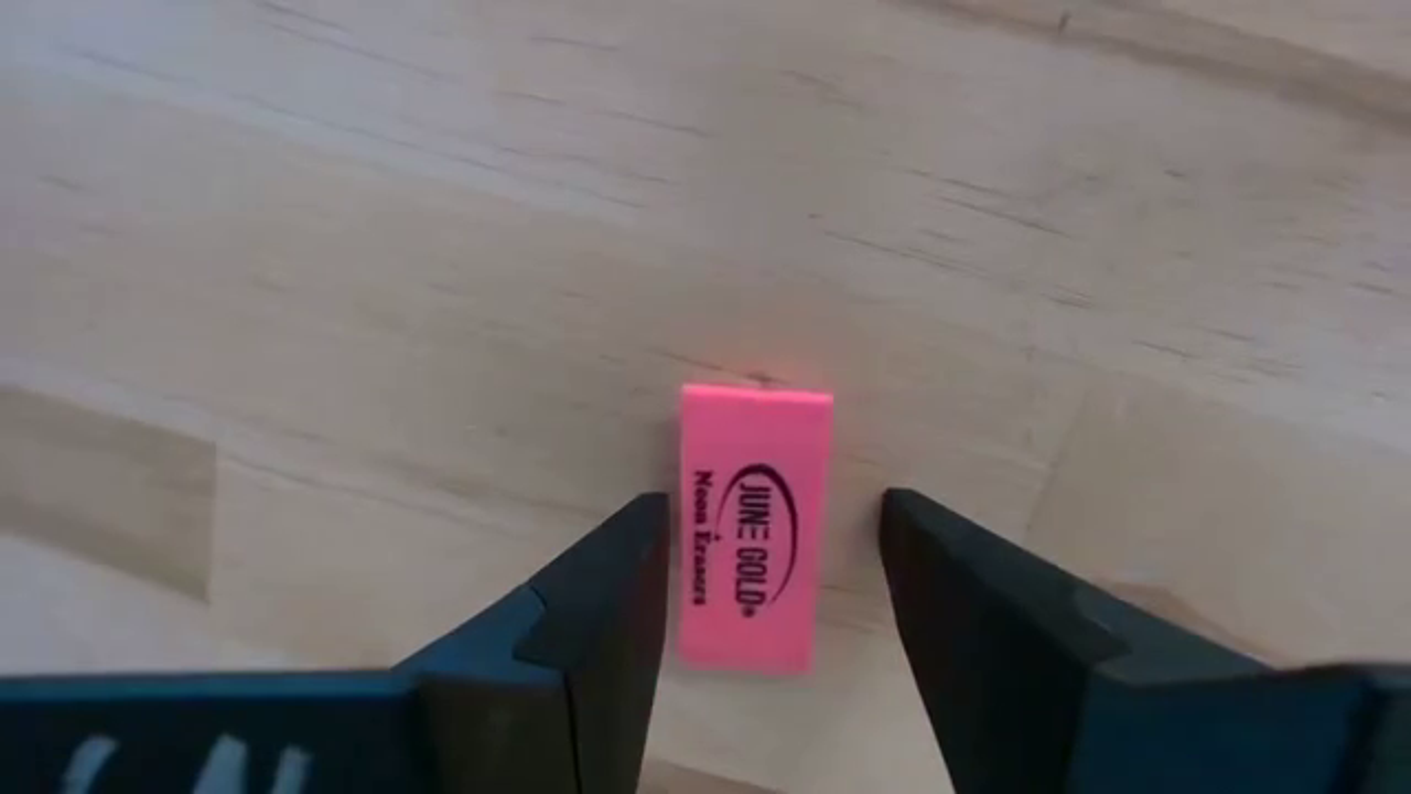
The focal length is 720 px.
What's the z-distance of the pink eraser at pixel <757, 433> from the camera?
The camera is 9.3 centimeters from the pink eraser at pixel <757, 433>.
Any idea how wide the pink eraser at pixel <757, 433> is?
I'd put it at 1.8 centimeters.
